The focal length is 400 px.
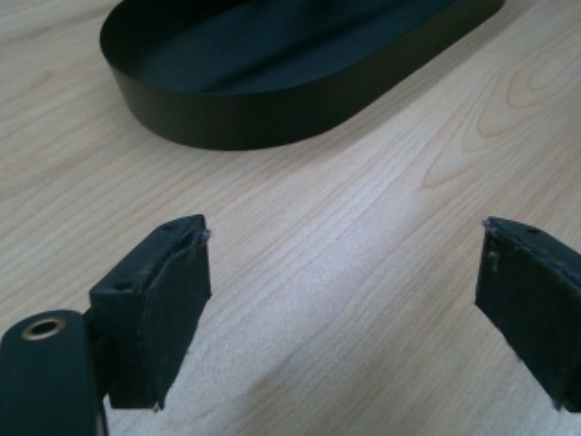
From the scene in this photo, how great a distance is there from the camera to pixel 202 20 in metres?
0.267

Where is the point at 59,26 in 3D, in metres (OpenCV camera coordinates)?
(-0.164, -0.136, 0.285)

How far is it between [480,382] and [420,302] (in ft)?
0.097

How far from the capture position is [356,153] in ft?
0.592

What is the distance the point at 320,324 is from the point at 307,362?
1.3 centimetres

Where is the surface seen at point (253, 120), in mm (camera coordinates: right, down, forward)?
(-16, -43, 174)

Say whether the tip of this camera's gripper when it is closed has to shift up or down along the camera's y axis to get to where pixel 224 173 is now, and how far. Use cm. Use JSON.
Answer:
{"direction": "up", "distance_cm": 2.8}

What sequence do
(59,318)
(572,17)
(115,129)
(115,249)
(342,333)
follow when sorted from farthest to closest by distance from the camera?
(572,17), (115,129), (115,249), (342,333), (59,318)

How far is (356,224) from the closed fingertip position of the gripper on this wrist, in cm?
4.4

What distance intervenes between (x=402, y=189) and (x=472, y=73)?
101mm

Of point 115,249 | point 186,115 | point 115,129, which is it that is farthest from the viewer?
point 115,129

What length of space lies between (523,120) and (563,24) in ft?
0.364

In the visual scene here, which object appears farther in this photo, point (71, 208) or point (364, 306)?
point (71, 208)

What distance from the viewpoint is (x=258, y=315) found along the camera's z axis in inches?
5.28

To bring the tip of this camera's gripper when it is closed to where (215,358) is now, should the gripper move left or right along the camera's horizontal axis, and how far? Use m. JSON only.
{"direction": "left", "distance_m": 0.038}

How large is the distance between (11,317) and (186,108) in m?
0.102

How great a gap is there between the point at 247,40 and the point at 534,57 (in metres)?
0.171

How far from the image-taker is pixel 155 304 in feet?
0.238

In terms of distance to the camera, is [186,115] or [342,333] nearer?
[342,333]

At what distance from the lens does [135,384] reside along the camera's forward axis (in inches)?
2.81

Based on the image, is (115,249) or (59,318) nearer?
(59,318)

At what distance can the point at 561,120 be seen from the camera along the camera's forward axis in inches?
7.28

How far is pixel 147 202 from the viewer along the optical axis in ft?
0.560

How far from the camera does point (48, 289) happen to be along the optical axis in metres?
0.147

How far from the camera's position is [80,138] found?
201 millimetres

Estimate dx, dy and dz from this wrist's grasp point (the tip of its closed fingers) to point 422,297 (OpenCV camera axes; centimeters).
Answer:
(3.1, 2.0, 2.0)

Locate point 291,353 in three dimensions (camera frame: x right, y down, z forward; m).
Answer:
(0.000, 0.043, 0.125)
